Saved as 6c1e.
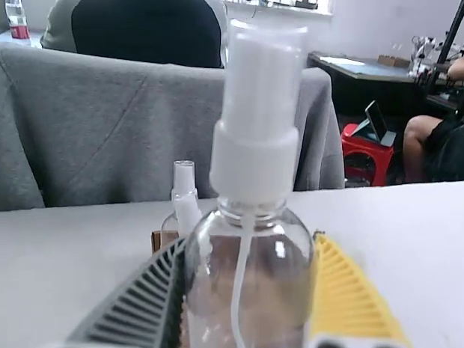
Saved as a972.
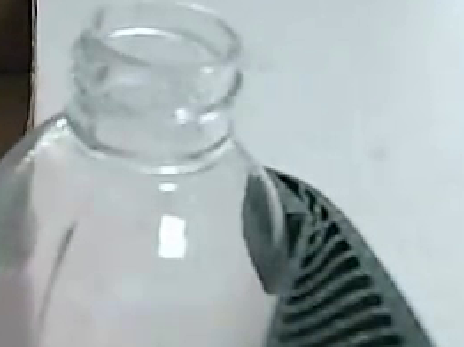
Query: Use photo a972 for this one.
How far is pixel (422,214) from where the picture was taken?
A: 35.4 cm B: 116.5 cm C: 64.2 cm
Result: A
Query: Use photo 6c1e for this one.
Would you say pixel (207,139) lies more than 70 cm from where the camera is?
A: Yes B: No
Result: B
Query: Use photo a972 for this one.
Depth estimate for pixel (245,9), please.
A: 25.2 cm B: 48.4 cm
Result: B
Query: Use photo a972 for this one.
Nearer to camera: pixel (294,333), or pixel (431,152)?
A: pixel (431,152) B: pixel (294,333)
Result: B
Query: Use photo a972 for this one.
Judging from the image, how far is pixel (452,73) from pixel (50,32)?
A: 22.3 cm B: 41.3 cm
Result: A
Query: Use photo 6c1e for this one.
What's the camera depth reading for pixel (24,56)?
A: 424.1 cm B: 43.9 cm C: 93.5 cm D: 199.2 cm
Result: B
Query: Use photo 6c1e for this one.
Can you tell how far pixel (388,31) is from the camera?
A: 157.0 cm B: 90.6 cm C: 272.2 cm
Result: C
